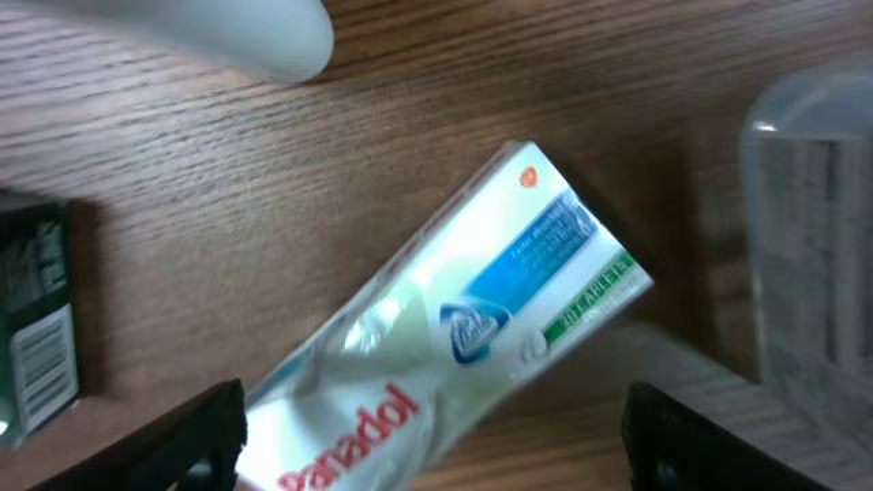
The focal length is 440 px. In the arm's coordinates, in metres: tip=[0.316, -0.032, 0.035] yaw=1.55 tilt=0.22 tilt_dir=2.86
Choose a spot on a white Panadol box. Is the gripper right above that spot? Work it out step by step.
White Panadol box: pixel (505, 281)
Where the gripper would land: (432, 361)
Gap right in the picture ≈ 0.019 m
Gap up in the picture ≈ 0.021 m
Picture right, in the arm's axes = (cos(yaw), sin(yaw)) = (cos(1.55), sin(1.55)) = (0.021, 1.000)
Picture up, in the arm's axes = (-sin(yaw), cos(yaw)) = (-1.000, 0.021)
Move = gap right × picture right + gap up × picture up = 0.019 × (0.021, 1.000) + 0.021 × (-1.000, 0.021) = (-0.021, 0.019) m
Goal = tip + move = (0.316, -0.032) + (-0.021, 0.019) = (0.295, -0.013) m
Distance to move = √((-0.021)² + 0.019²) = 0.028 m
Lined up (within 0.02 m)? 0.028 ≥ 0.02, so no
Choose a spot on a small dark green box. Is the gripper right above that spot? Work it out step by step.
Small dark green box: pixel (37, 345)
Where the gripper would land: (432, 361)
Gap right in the picture ≈ -0.106 m
Gap up in the picture ≈ 0.000 m
Picture right, in the arm's axes = (cos(yaw), sin(yaw)) = (cos(1.55), sin(1.55)) = (0.021, 1.000)
Picture up, in the arm's axes = (-sin(yaw), cos(yaw)) = (-1.000, 0.021)
Move = gap right × picture right + gap up × picture up = -0.106 × (0.021, 1.000) + 0.000 × (-1.000, 0.021) = (-0.002, -0.106) m
Goal = tip + move = (0.316, -0.032) + (-0.002, -0.106) = (0.314, -0.138) m
Distance to move = √((-0.002)² + (-0.106)²) = 0.106 m
Lined up (within 0.02 m)? 0.106 ≥ 0.02, so no
